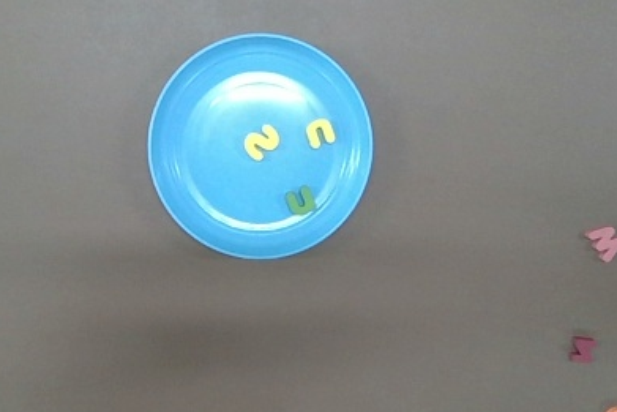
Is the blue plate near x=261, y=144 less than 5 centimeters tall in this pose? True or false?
True.
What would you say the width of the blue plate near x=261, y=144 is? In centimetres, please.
Something like 19.6 centimeters.
